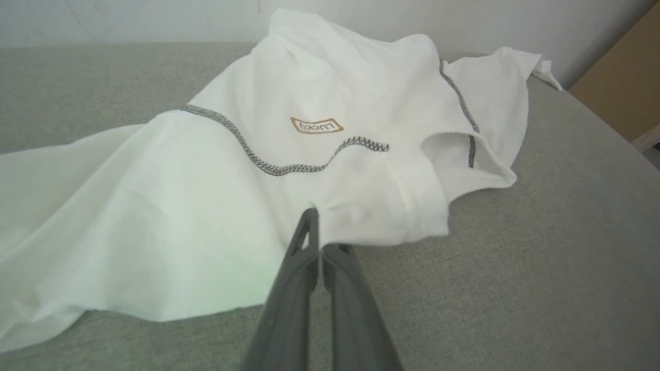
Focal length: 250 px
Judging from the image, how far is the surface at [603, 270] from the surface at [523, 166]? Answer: around 11.1 cm
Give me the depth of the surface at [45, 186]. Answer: around 15.0 cm
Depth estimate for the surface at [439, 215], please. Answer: around 10.7 cm
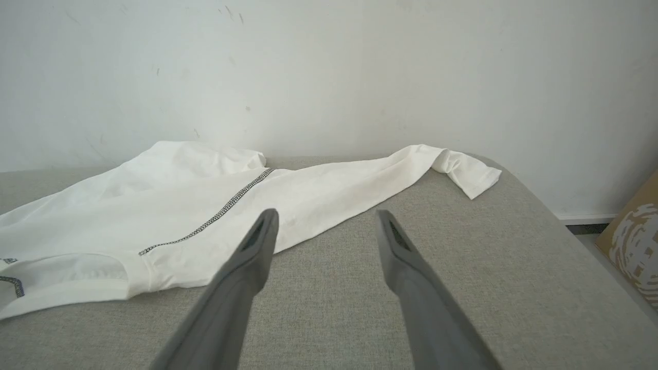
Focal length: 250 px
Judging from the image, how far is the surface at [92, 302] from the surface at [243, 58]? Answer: around 40.4 cm
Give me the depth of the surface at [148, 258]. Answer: around 23.8 cm
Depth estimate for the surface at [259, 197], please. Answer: around 31.0 cm
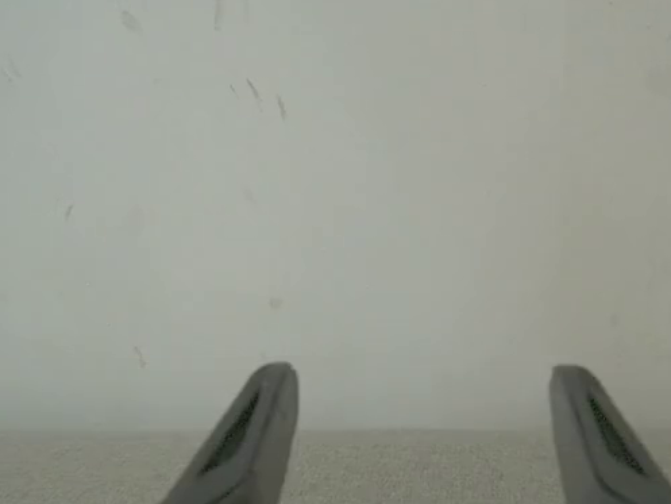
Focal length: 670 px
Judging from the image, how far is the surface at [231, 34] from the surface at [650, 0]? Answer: around 27.8 cm
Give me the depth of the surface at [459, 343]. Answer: around 52.0 cm
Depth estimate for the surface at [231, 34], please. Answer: around 47.5 cm
